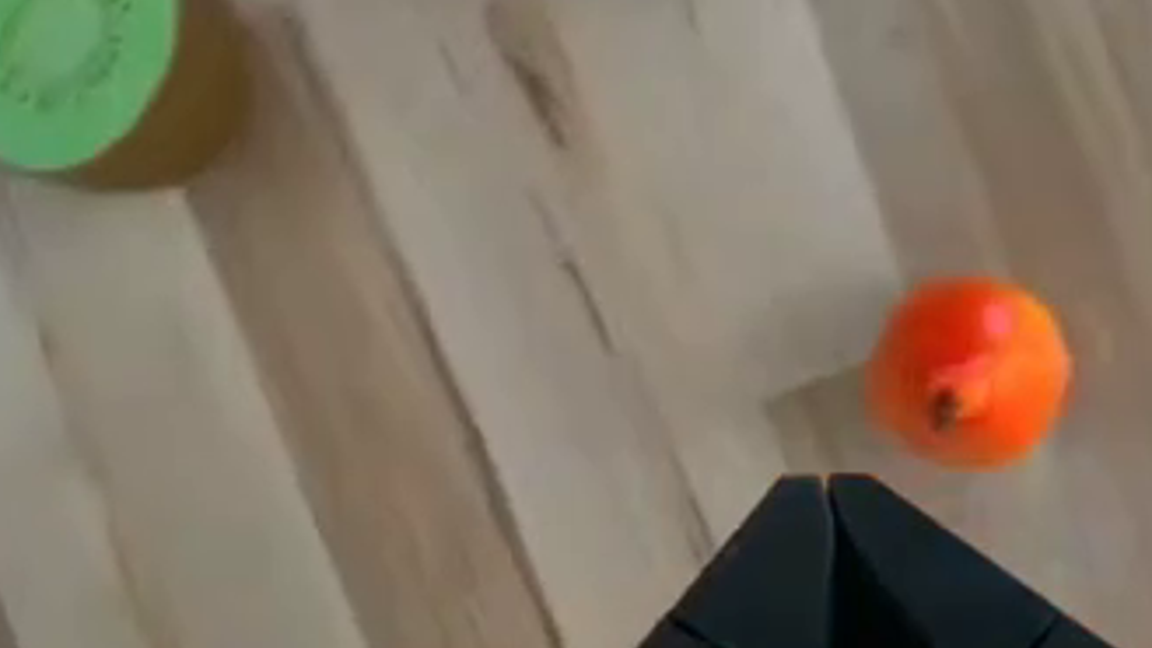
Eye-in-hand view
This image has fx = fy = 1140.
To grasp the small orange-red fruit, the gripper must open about 0.032 metres.
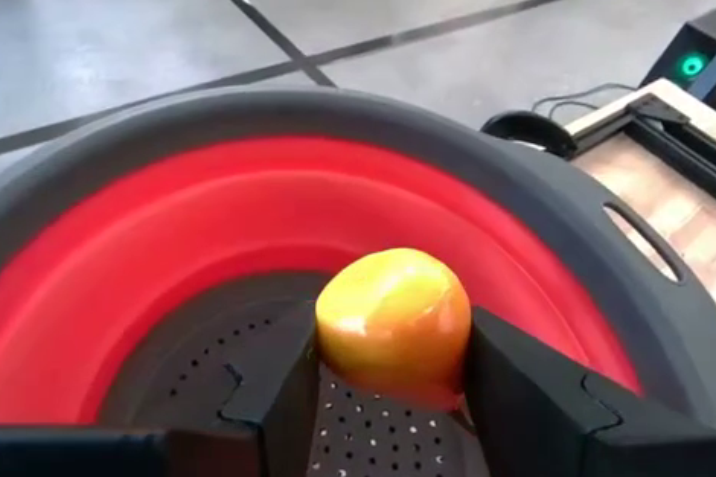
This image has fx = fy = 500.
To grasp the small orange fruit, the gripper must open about 0.029 metres.
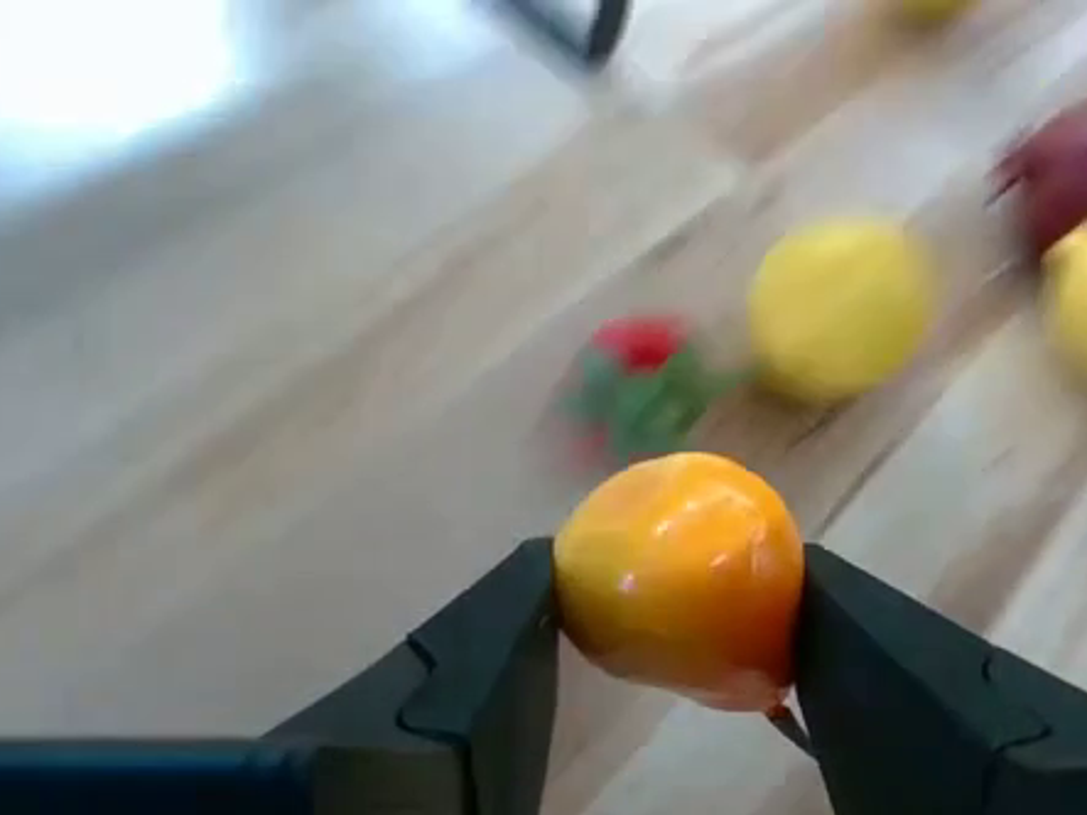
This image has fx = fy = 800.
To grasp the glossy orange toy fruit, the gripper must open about 0.028 metres.
